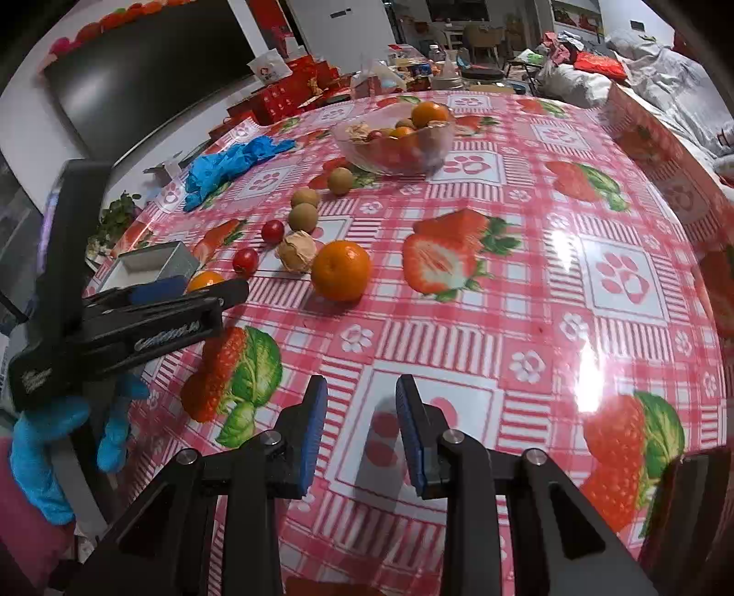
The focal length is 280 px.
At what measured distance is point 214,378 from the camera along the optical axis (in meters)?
0.176

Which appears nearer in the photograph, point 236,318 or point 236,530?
point 236,530

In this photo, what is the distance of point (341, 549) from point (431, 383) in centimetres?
9.6

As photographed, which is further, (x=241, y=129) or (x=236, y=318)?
(x=241, y=129)

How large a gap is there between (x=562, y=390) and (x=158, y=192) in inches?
87.34

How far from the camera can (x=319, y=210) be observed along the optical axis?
25.0 centimetres

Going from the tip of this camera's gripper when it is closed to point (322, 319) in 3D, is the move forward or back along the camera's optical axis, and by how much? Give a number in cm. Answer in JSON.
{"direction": "forward", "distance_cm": 4.8}

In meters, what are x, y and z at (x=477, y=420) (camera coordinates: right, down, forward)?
(0.056, 0.051, 0.119)

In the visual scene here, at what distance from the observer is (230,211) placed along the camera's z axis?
1.036 feet

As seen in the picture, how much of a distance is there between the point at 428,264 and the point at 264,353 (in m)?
0.121

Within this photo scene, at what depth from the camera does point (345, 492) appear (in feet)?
0.381

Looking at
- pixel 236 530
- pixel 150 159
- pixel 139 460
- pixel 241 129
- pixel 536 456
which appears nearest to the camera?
pixel 236 530

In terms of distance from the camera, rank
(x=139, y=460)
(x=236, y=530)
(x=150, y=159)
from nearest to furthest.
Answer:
(x=236, y=530), (x=139, y=460), (x=150, y=159)

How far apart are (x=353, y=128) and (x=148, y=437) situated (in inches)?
13.75

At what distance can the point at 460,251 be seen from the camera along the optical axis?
17.7 cm

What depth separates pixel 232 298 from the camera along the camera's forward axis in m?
0.173

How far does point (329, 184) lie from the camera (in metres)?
0.248

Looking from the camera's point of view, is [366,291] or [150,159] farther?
[150,159]

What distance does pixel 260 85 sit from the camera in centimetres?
201.8

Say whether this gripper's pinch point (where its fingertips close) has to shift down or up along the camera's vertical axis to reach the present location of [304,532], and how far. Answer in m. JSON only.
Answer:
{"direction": "down", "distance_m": 0.073}

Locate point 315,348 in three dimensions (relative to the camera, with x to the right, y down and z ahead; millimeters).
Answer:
(-27, 21, 167)

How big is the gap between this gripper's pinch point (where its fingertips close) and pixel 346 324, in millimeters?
51

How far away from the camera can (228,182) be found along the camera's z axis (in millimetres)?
388

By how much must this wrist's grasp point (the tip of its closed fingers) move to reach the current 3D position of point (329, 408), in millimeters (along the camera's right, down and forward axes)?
(-17, 14, 15)

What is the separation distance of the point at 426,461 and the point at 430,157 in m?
0.243

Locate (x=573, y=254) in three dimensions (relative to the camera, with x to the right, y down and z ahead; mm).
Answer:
(146, -40, 149)

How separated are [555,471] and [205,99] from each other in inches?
105.18
